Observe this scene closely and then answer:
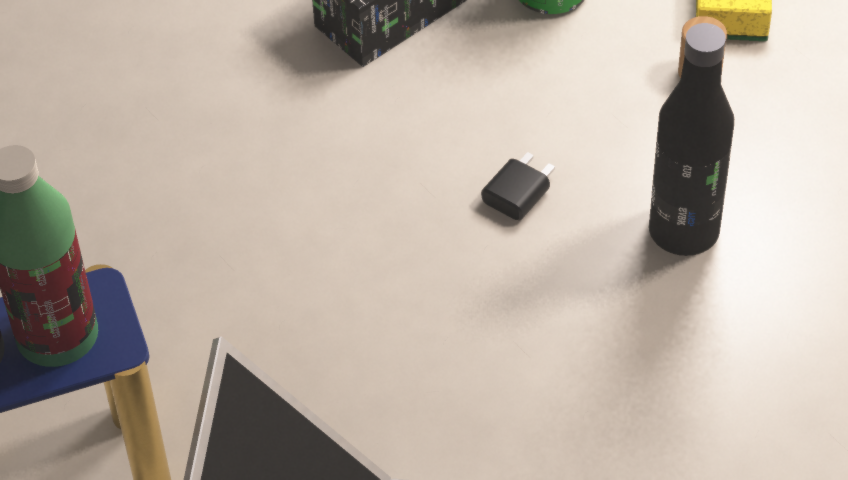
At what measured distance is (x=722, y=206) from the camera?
5.899ft

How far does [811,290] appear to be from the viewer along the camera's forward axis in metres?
1.796

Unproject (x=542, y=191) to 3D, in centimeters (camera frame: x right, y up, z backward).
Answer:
(10.0, 4.1, -185.2)

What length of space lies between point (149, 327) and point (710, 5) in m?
0.577

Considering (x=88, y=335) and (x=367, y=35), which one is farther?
(x=367, y=35)

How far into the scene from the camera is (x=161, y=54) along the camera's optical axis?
197.8cm

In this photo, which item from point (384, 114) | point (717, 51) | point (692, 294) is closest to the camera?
point (717, 51)

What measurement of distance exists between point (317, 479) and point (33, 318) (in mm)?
246

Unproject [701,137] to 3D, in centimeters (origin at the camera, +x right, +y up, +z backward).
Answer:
(21.7, 8.0, -170.9)

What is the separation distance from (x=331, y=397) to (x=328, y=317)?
7.9 centimetres

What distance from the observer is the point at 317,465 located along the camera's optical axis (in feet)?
5.268

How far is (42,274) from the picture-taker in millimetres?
1465

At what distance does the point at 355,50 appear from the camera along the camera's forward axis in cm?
195.4

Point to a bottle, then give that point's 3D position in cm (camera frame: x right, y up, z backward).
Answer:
(693, 150), at (21.1, 7.0, -171.7)

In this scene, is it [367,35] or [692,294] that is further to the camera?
[367,35]

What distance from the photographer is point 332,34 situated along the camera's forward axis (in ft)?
6.475

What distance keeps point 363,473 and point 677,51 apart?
54.1 cm

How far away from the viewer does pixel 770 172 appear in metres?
1.875
